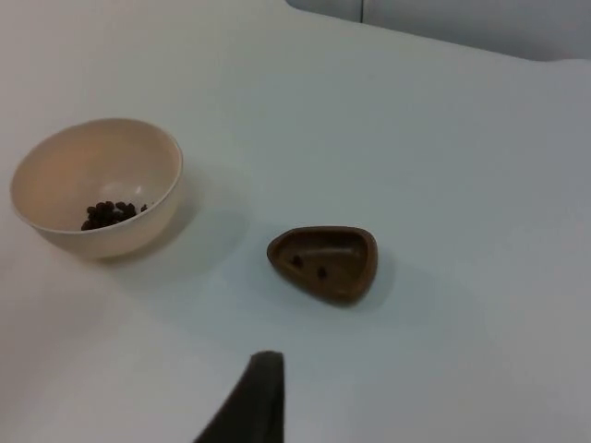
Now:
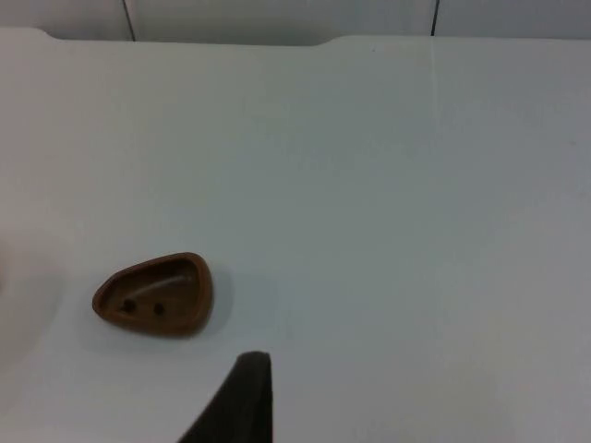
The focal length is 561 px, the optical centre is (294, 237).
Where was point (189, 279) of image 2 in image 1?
[357, 254]
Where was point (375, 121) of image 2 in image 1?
[589, 151]
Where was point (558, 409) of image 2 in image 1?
out of view
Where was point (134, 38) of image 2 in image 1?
[361, 20]
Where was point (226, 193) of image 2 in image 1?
[412, 184]
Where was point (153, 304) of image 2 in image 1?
[318, 267]
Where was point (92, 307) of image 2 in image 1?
[267, 253]
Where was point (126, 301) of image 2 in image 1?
[295, 256]
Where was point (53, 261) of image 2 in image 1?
[242, 204]
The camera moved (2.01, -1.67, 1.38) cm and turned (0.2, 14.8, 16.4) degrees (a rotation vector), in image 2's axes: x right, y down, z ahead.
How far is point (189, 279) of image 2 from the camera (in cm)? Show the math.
Match in image 1: (357, 254)
Lens distortion: small
Corrected for the turn = (357, 254) rotated by (-0.2, -14.8, -16.4) degrees = (216, 258)
Disparity in x = 216 − 189 = 27 px
Pixels from centre = 216 − 294 = -78 px
Depth = (focal length × move right − pixels from centre × move ahead) ÷ disparity = (561 × 2.01 − (-78) × 1.38) ÷ 27 = (1127.61 − (-107.64)) ÷ 27 = 1235.25 ÷ 27 = 45.8 cm
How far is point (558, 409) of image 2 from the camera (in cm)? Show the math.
Match in image 1: out of view, so can't triangulate
Estimated depth ≈ 39.6 cm
